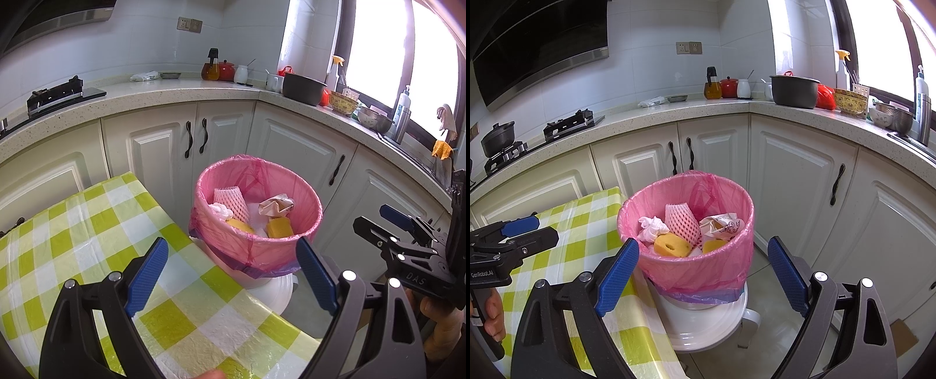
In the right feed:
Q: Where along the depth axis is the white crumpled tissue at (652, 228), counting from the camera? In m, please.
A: Around 0.337 metres.
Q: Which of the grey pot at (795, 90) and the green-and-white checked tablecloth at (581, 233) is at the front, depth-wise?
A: The green-and-white checked tablecloth.
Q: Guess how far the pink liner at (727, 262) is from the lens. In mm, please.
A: Around 231 millimetres.
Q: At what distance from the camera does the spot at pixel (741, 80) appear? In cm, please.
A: Around 79.6 centimetres.
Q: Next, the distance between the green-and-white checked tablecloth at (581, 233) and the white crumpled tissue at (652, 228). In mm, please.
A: Around 200 millimetres.
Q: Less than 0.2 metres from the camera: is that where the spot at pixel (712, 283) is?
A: No.
